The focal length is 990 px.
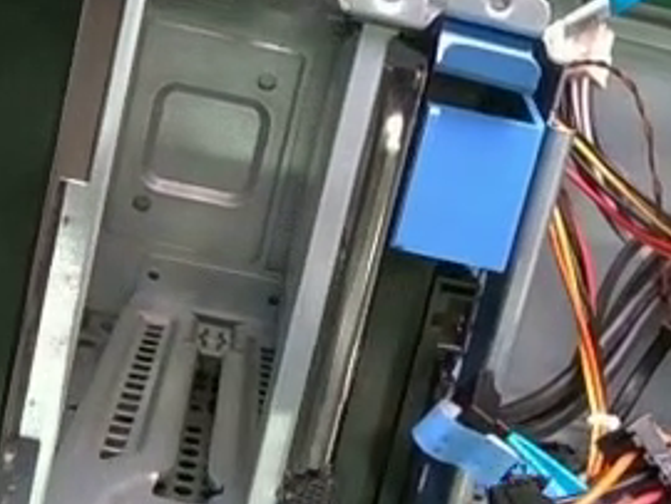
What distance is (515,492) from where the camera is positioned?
14.4 centimetres

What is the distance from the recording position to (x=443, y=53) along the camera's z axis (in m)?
0.160

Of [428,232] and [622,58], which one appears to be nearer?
[428,232]

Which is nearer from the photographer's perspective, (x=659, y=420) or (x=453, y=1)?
(x=453, y=1)

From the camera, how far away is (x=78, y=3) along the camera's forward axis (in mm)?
143

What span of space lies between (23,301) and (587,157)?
0.549 feet

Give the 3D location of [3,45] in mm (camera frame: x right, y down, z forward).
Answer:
(-49, -31, 144)

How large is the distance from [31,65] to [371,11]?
55 mm

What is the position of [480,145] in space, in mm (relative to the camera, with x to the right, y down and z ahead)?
(25, -19, 170)

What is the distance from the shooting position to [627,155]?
0.332m

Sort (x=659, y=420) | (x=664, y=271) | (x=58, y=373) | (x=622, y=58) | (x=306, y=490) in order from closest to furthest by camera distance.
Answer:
(x=58, y=373) → (x=306, y=490) → (x=664, y=271) → (x=622, y=58) → (x=659, y=420)

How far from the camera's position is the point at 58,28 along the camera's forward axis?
144 mm

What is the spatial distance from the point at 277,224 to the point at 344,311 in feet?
0.508

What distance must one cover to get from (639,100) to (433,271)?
0.178m

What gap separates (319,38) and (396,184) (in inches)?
6.08

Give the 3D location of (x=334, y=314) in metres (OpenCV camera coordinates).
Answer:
(0.000, 0.011, 0.184)

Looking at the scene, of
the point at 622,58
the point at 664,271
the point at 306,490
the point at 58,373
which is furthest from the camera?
the point at 622,58

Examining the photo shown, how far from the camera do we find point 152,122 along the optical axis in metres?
0.323

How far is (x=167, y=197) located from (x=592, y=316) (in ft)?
0.469

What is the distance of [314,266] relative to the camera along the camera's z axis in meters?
0.178

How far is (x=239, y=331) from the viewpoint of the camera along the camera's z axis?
0.329 meters

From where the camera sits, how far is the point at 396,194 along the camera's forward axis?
17.6cm
